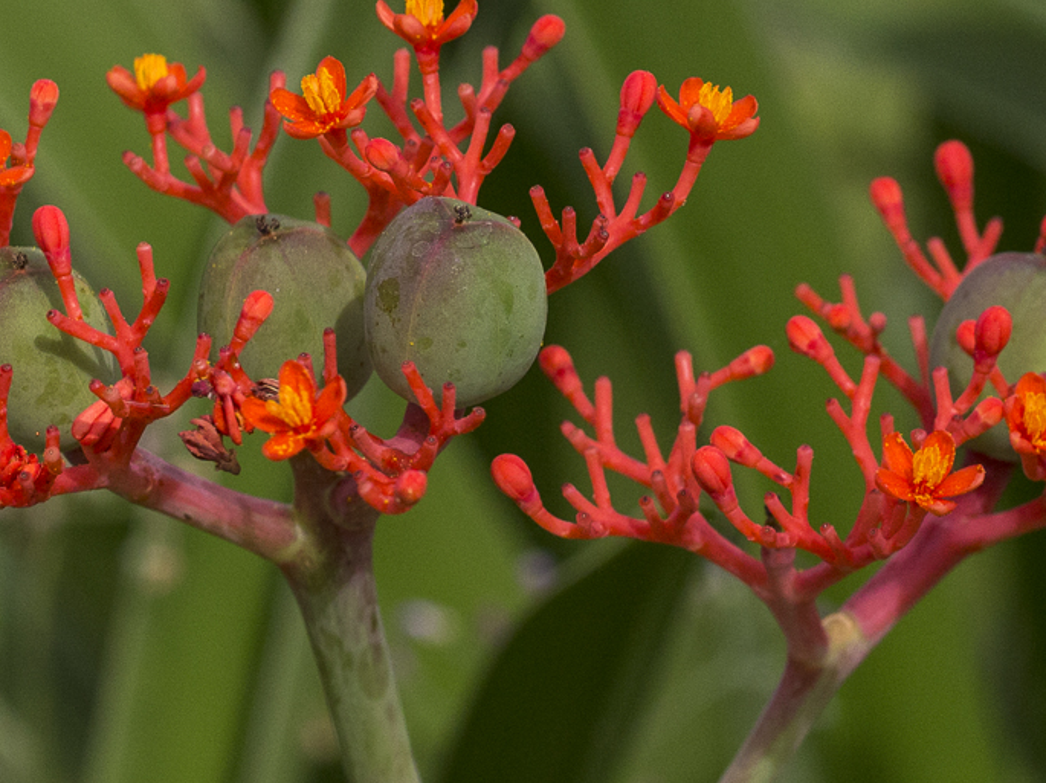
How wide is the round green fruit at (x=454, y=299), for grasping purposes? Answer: 1.4 cm
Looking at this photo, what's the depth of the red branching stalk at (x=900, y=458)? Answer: 17.3 cm
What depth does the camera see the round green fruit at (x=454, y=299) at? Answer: 16.6 cm
